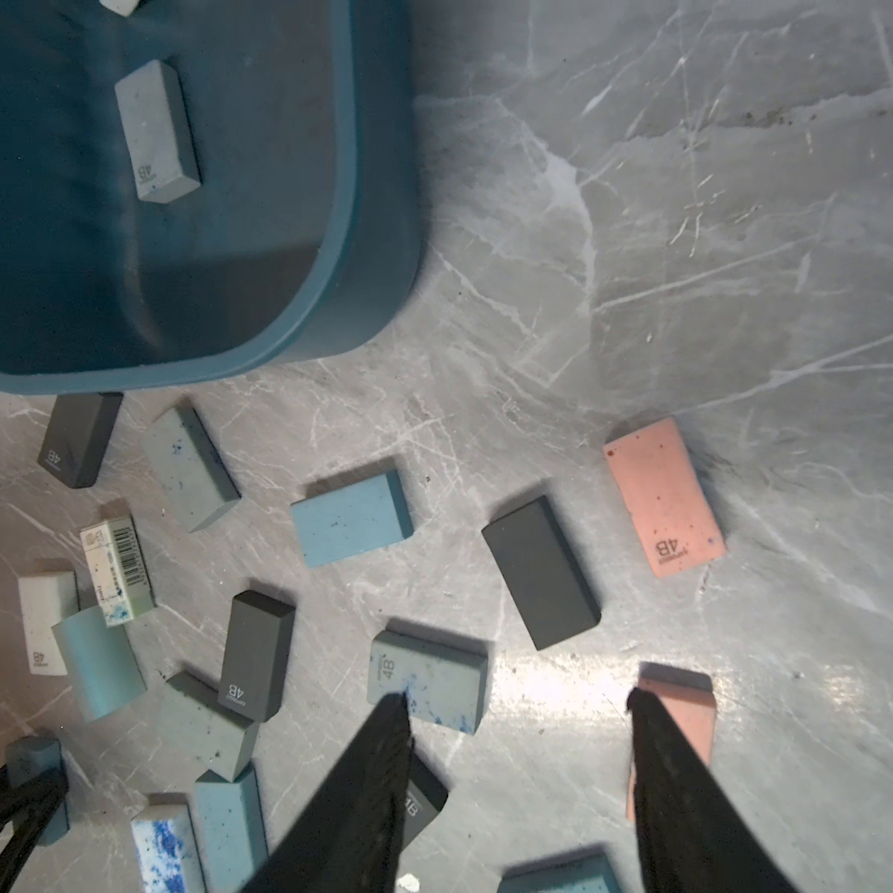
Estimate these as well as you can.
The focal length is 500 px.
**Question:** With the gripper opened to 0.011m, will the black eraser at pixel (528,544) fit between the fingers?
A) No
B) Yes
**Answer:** A

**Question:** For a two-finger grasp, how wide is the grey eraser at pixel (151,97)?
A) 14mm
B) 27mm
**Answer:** B

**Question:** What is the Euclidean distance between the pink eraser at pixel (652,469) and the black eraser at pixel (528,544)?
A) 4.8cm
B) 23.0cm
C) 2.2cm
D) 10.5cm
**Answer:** A

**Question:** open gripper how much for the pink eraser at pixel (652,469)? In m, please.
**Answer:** 0.023m.

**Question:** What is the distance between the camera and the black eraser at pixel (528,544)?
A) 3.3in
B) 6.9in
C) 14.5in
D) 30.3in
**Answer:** B

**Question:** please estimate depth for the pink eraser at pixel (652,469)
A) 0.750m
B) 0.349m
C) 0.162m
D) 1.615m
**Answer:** C

